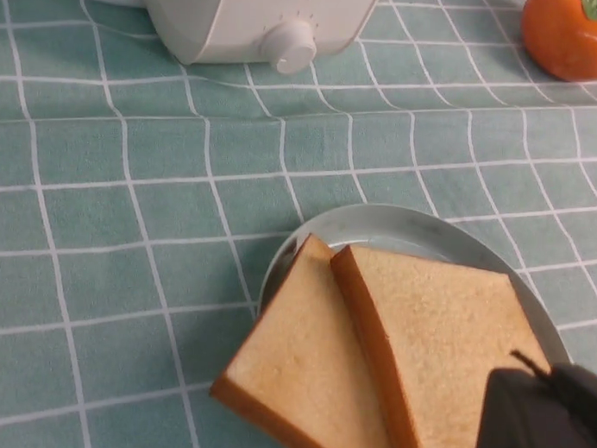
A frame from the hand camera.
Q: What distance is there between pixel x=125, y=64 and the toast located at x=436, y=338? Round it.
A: 22 cm
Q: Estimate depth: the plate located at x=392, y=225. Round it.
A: 45 cm
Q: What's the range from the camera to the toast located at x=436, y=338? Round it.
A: 38 cm
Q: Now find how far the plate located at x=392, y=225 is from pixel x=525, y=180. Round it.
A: 14 cm
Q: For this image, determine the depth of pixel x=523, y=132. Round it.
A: 57 cm
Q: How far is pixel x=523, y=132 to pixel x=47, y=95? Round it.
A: 33 cm
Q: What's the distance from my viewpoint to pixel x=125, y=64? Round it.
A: 43 cm
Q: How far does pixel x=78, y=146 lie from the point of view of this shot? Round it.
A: 39 cm
